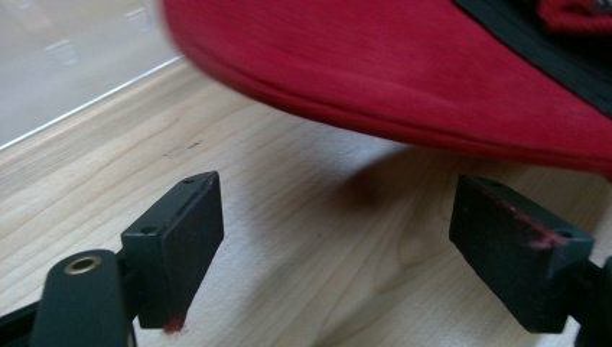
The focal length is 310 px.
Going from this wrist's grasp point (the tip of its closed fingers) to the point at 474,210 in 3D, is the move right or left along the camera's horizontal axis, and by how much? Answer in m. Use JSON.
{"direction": "right", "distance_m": 0.039}

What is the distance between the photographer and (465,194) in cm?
9.4

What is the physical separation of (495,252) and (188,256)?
0.079m

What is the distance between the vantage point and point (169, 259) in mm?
68

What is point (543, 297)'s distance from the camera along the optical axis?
6.9 cm

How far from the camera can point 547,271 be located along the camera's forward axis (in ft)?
0.220

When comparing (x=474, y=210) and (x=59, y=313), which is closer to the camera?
(x=59, y=313)

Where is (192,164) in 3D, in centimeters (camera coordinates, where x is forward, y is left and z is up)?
(19.4, 7.0, 0.6)

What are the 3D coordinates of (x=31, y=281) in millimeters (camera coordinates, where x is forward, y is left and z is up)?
(117, 104, -40)

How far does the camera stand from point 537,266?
69 mm

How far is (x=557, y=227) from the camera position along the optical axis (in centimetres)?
6.8

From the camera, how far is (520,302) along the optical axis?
7.4 centimetres

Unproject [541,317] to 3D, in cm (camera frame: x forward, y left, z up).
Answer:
(7.0, -5.3, -3.2)

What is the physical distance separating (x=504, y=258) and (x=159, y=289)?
3.28 inches

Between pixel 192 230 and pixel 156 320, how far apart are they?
0.021 m

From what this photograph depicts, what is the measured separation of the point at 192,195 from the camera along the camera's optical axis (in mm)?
83

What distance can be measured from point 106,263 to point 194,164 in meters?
0.139

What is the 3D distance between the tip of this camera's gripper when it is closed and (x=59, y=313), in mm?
82

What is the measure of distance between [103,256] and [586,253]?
0.100m

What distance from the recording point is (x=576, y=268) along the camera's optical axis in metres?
0.066

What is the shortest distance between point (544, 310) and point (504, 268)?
0.040 ft
